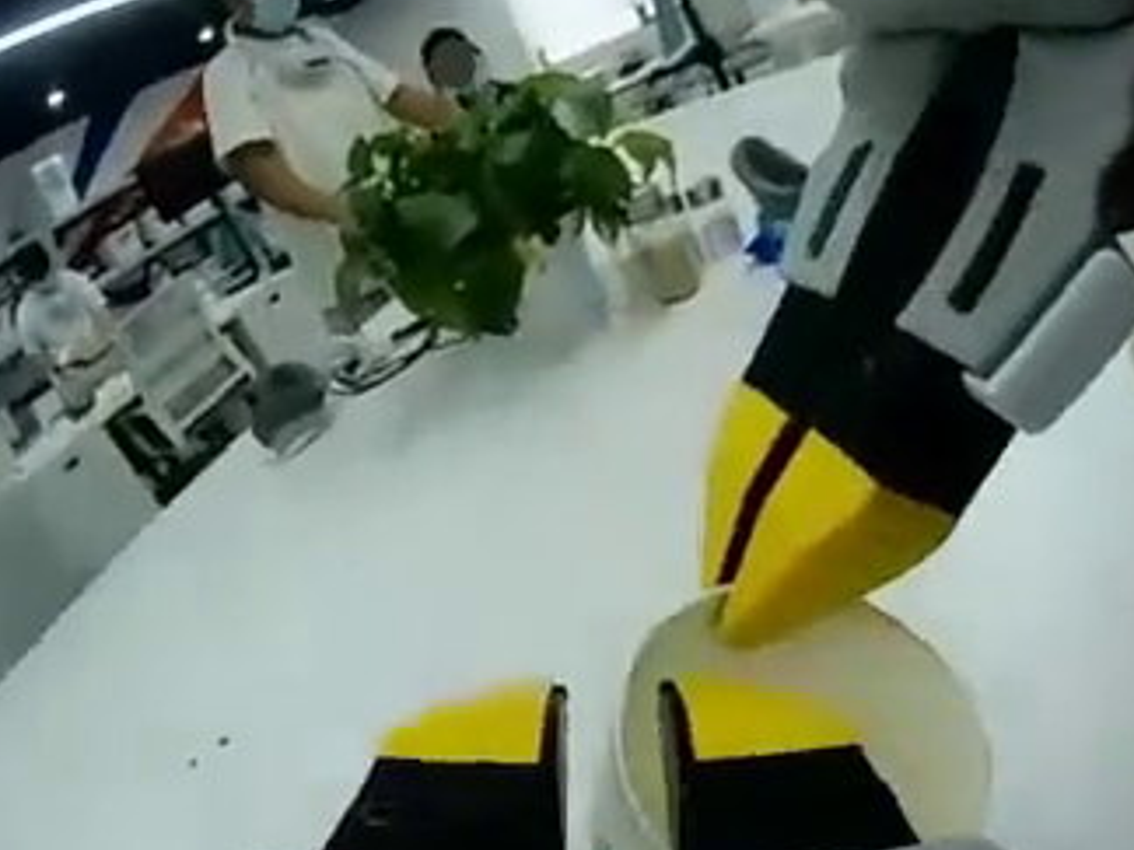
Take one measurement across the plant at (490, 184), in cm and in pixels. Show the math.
True size ~ 32.3 cm
Opposite edges: (382, 285), (597, 85)
Apparent size = sqrt((597 - 382)**2 + (285 - 85)**2) = 294 px
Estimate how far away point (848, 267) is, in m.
0.138
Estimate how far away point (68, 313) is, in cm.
328.9
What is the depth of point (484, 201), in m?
0.733
